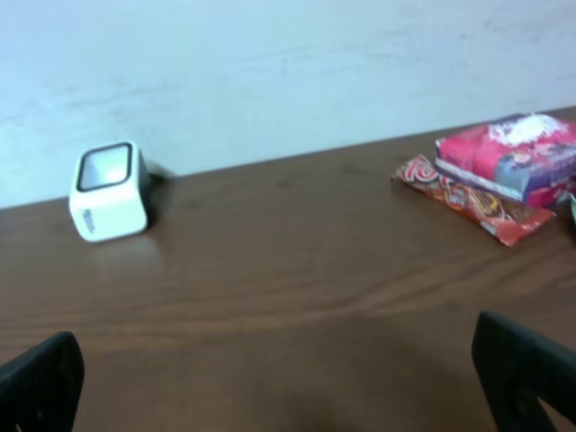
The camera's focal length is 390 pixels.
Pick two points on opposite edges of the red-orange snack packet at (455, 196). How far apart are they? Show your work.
Real span ≈ 15.9 cm
Opposite edges: (398, 171), (533, 230)
Span in pixels = √((533 − 398)² + (230 − 171)²) = 147 px
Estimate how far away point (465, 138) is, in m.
0.427
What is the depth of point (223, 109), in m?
0.575
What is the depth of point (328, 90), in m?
0.564
